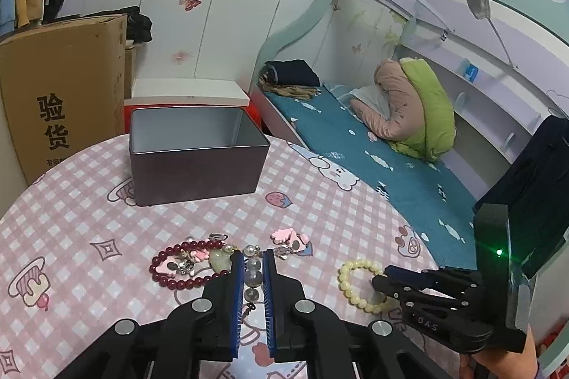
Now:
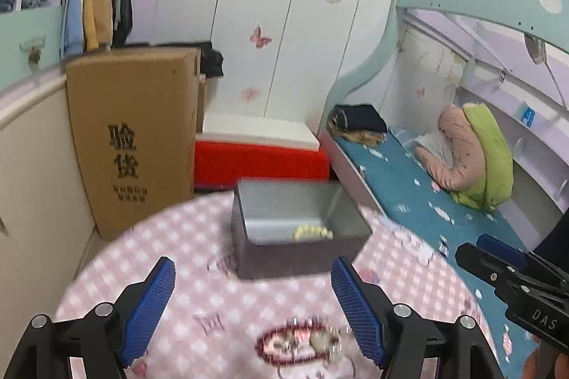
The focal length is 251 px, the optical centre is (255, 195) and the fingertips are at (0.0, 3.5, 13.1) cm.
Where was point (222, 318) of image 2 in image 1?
[118, 242]
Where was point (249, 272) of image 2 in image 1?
[147, 197]
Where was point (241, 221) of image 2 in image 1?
[129, 139]
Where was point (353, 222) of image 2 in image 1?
[252, 138]
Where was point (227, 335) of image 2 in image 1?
[122, 259]
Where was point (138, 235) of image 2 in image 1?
[48, 178]
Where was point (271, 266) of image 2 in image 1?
[170, 190]
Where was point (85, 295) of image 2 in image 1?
[1, 239]
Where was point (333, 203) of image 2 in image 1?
[236, 125]
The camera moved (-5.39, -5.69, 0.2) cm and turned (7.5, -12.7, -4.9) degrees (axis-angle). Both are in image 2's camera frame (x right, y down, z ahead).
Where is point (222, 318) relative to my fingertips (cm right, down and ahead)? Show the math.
In image 1: (118, 242)
Lens distortion: too large to triangulate
Estimated depth ≈ 22.3 cm
Right of the camera ≈ -3.2 cm
Down from the camera ≈ 12.1 cm
Offset = (right, down, depth) − fingertips = (-3.2, 12.1, 22.3) − (0.0, 3.5, 13.1) = (-3.2, 8.6, 9.2) cm
Between the fingers? no
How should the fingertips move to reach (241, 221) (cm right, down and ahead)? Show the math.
In image 1: (129, 139)
Lens distortion: too large to triangulate
Estimated depth ≈ 24.6 cm
Right of the camera = (x − centre x) × depth / focal length = (241 − 255) × 24.6 / 251 = -1.4 cm
Down from the camera = (y − centre y) × depth / focal length = (221 − 195) × 24.6 / 251 = 2.5 cm
Offset = (right, down, depth) − fingertips = (-1.4, 2.5, 24.6) − (0.0, 3.5, 13.1) = (-1.4, -1.0, 11.5) cm
Between the fingers? no
